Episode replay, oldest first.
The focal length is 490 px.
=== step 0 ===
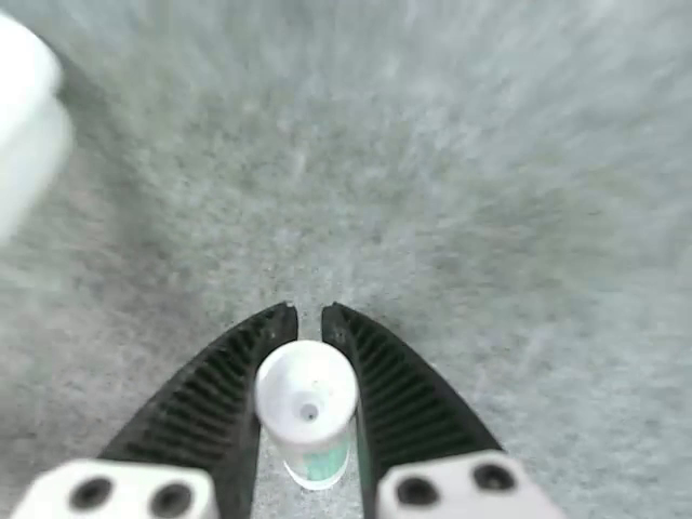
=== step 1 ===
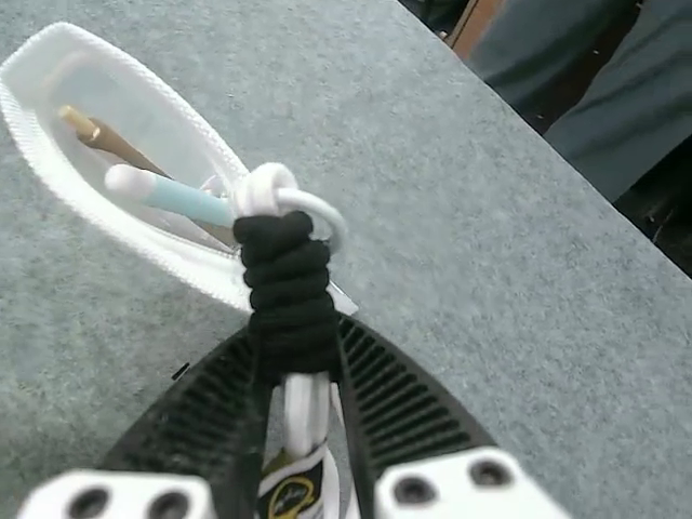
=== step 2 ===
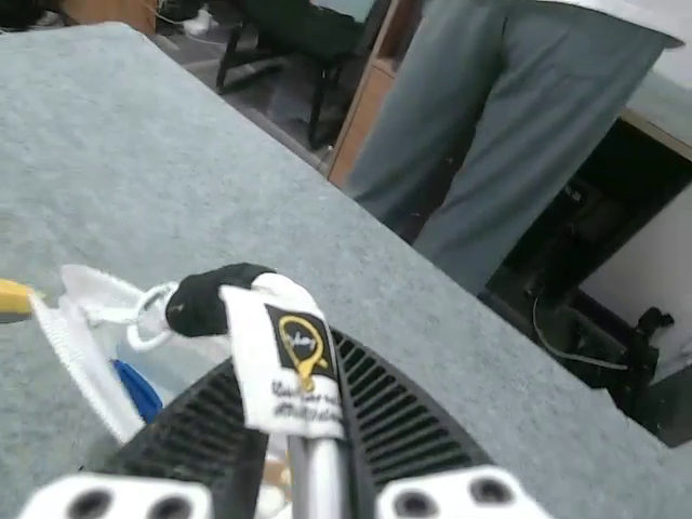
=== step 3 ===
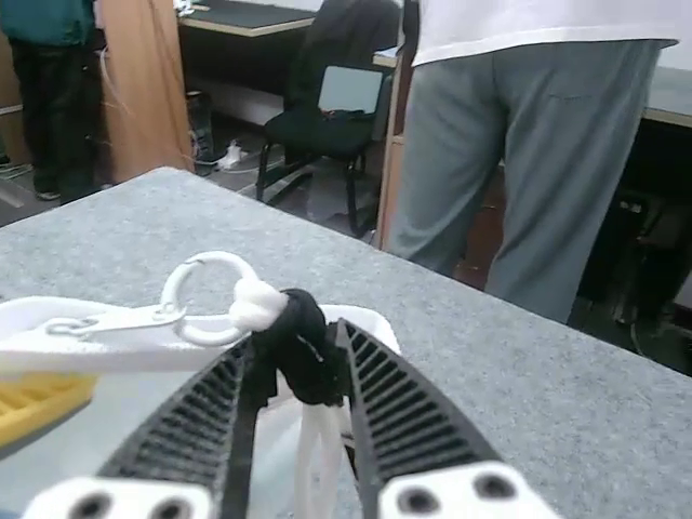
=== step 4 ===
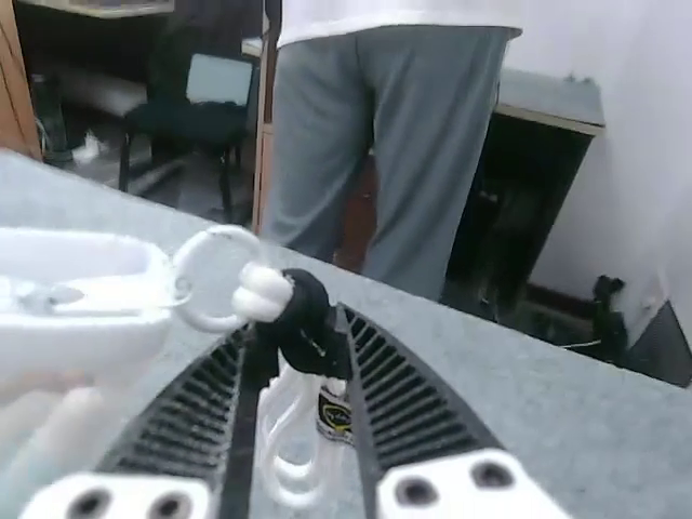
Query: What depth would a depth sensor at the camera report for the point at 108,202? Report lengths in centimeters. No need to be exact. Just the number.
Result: 56
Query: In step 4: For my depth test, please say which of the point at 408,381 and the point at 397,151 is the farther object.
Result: point at 397,151
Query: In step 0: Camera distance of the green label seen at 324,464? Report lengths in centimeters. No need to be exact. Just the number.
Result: 12
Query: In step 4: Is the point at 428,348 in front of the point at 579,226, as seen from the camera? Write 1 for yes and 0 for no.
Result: 1
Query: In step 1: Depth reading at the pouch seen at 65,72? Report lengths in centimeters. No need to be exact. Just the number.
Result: 13
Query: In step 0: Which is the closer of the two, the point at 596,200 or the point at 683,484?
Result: point at 596,200
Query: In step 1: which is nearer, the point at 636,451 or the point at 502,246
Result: point at 636,451
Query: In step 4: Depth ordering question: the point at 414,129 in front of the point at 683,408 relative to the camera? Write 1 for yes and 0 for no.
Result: 0
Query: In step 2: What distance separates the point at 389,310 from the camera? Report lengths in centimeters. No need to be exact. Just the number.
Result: 49
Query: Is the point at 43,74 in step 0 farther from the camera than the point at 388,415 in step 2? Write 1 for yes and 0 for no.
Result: 1
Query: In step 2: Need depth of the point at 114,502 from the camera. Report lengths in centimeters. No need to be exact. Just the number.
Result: 7
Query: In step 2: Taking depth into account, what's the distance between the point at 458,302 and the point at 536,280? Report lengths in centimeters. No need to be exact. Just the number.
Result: 130
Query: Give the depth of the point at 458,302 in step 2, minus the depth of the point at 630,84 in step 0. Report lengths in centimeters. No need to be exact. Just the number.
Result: 41
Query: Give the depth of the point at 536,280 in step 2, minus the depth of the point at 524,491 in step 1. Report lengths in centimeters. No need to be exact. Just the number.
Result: 163
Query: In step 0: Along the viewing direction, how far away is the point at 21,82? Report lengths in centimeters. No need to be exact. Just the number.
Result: 11
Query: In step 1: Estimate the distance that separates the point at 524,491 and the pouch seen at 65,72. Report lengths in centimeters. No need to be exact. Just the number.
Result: 14
